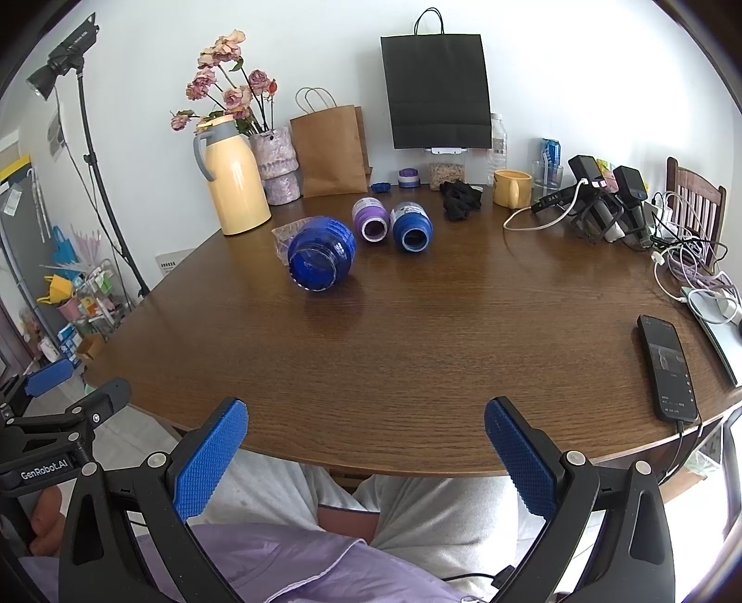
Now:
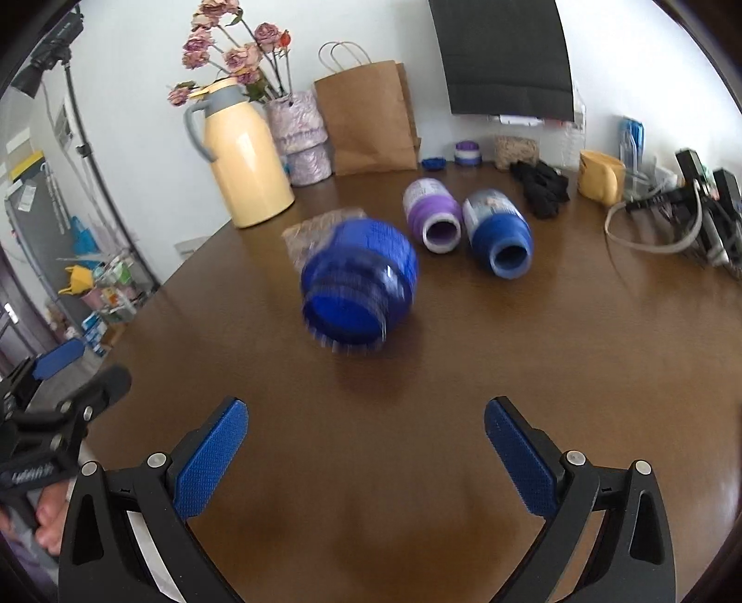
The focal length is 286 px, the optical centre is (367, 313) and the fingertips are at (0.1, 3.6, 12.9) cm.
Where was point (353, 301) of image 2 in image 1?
[317, 257]
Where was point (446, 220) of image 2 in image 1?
[377, 220]
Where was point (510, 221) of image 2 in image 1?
[416, 218]
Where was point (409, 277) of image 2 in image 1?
[350, 249]
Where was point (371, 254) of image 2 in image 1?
[329, 234]
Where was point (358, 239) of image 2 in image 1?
[322, 226]
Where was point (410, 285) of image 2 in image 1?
[350, 254]
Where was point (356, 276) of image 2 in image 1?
[320, 244]
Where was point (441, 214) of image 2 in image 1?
[374, 218]
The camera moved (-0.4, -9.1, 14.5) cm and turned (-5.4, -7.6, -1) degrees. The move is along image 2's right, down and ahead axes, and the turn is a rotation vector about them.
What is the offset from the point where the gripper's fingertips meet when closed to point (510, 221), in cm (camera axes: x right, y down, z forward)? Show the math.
Same point in image 1: (416, 218)
Lens distortion: too large to triangulate
Depth ≈ 22.4 cm
Right of the camera ≈ 12.9 cm
Down from the camera ≈ -8.3 cm
Offset = (right, down, depth) − fingertips = (12.9, -8.3, 22.4) − (0.1, 3.6, 12.9) = (12.8, -11.9, 9.5) cm
Between the fingers? no
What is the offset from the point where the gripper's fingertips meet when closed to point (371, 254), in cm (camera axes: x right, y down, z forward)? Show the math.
Same point in image 1: (329, 234)
Lens distortion: too large to triangulate
Depth ≈ 18.9 cm
Right of the camera = (x − centre x) × depth / focal length = (371 − 367) × 18.9 / 286 = 0.3 cm
Down from the camera = (y − centre y) × depth / focal length = (254 − 313) × 18.9 / 286 = -3.9 cm
Offset = (right, down, depth) − fingertips = (0.3, -3.9, 18.9) − (0.1, 3.6, 12.9) = (0.2, -7.5, 6.0) cm
Between the fingers? no
